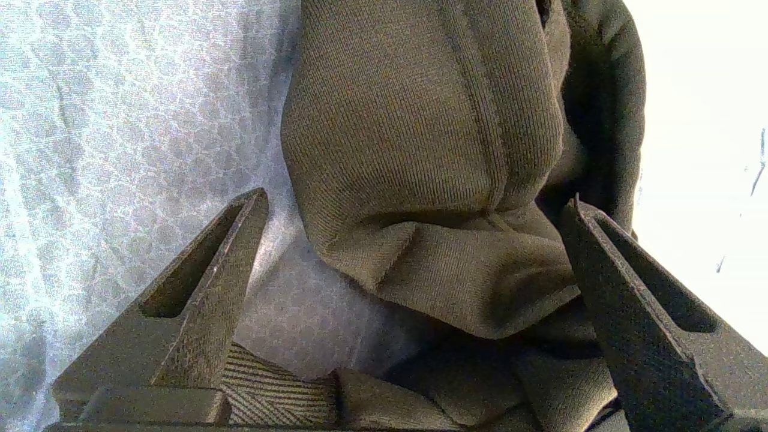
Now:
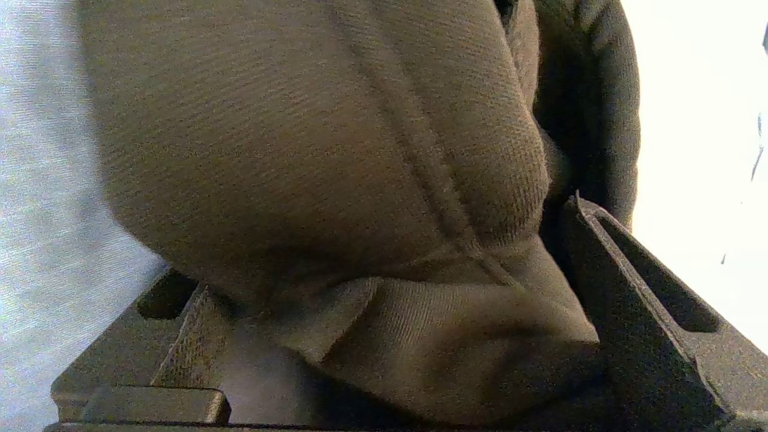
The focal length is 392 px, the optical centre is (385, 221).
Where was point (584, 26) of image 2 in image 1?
[605, 40]
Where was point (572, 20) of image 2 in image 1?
[596, 35]
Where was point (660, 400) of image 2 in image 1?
on the gripper
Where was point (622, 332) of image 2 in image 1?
on the gripper
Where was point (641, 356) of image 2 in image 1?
on the gripper
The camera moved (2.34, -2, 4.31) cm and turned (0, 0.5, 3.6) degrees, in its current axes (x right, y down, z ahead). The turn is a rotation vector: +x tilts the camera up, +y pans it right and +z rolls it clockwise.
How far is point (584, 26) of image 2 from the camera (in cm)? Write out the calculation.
In image 1: (605, 40)
Lens distortion: small
Without the rotation = (605, 40) rotated by (0, -0.5, -3.6) degrees = (589, 28)
Shift in x = 589 - 584 = 5 px, too small to triangulate
Depth by eye: about 14.5 cm
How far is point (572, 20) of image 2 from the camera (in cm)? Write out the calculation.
In image 1: (596, 35)
Lens distortion: small
Without the rotation = (596, 35) rotated by (0, -0.5, -3.6) degrees = (580, 23)
Shift in x = 580 - 572 = 8 px, too small to triangulate
Depth by eye: about 14.5 cm
